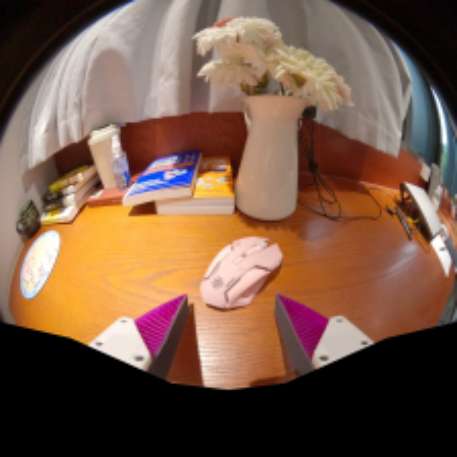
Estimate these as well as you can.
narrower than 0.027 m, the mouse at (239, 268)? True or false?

False.

